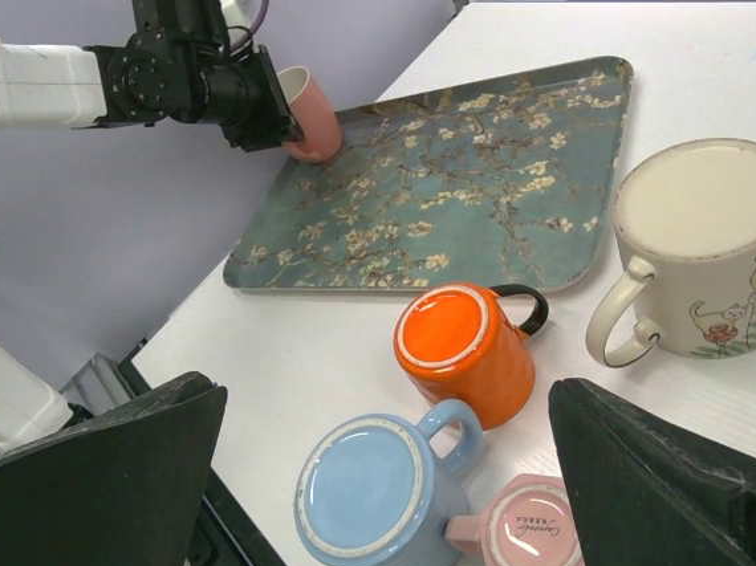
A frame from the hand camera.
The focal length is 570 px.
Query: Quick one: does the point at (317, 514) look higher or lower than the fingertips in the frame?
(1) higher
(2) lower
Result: 2
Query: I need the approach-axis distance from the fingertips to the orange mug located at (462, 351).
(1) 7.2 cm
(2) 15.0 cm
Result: 2
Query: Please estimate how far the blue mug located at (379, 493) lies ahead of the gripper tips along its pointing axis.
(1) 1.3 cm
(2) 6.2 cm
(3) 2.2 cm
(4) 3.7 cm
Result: 2
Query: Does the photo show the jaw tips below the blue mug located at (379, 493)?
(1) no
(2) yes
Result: 1
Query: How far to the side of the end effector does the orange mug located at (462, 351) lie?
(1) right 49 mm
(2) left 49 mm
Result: 1
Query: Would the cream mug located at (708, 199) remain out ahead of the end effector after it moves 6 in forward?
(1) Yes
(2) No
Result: 1
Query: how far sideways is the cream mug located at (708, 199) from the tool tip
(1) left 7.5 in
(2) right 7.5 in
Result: 2
